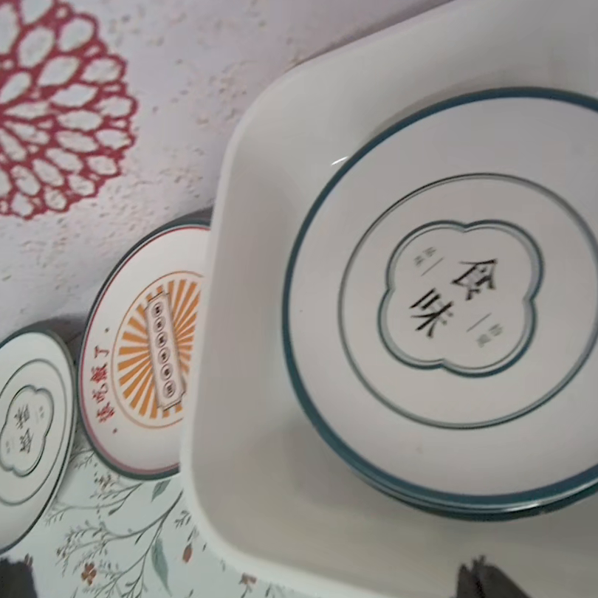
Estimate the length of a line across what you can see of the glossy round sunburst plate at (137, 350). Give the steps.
Real size ≈ 17.3 cm
Opposite edges: (120, 472), (153, 233)
Apparent size = √((153 − 120)² + (472 − 233)²) = 241 px
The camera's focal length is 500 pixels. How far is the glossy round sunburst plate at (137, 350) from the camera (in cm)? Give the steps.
Depth = focal length × real size / apparent size = 500 × 17.3 / 241 = 35.9 cm
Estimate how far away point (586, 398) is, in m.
0.19
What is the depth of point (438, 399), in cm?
22.8
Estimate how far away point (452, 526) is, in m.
0.24
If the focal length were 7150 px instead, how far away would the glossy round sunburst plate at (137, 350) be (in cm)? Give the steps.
Depth = focal length × real size / apparent size = 7150 × 17.3 / 241 = 513.3 cm
